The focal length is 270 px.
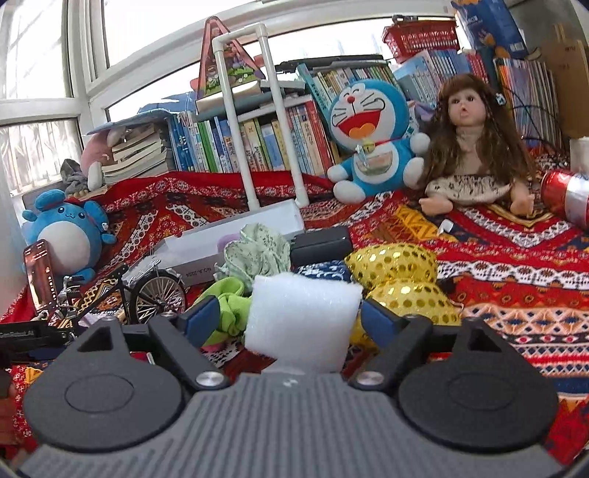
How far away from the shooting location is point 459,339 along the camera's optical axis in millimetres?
70

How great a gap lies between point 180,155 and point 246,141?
160 millimetres

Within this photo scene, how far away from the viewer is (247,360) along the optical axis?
204 mm

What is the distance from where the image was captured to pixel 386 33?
1.814 feet

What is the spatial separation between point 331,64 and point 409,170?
14.45 inches

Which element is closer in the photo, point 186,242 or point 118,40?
point 186,242

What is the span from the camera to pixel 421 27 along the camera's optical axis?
50.3cm

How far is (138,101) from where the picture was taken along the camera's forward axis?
2.497ft

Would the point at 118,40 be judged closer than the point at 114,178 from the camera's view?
No

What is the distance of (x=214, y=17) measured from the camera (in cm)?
54.4

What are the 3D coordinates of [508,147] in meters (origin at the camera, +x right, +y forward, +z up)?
(0.318, 0.294, 0.128)

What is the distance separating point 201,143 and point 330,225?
0.364m

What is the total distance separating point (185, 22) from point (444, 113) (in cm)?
87.4

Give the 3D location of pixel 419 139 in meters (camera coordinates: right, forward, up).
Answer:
(0.225, 0.427, 0.167)

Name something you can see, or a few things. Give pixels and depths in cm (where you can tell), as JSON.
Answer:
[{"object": "green cloth", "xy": [226, 302], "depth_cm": 20.3}, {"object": "can", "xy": [569, 195]}, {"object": "sponge", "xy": [304, 324], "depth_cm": 12.6}]

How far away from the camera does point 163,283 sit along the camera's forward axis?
249 mm

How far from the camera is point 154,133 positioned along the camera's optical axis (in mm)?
579

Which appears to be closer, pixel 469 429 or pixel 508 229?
pixel 469 429
